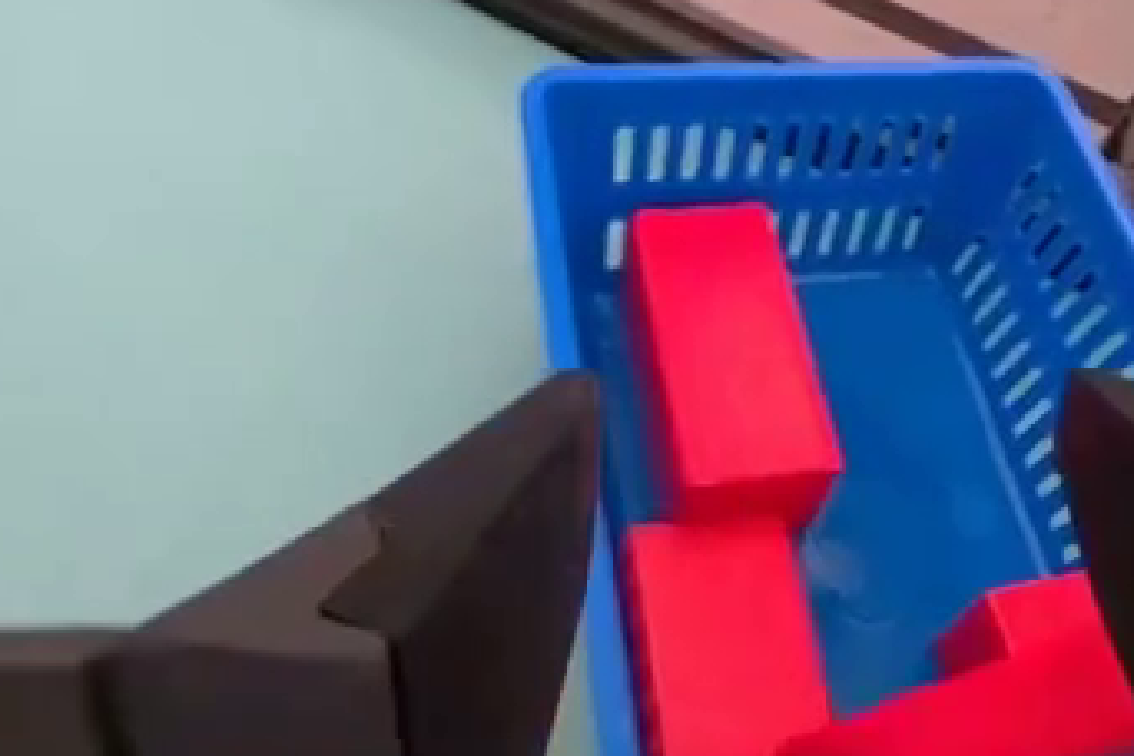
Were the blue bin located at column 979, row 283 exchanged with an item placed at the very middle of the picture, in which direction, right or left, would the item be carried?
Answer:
Right.
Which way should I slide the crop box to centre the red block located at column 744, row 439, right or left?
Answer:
Right.
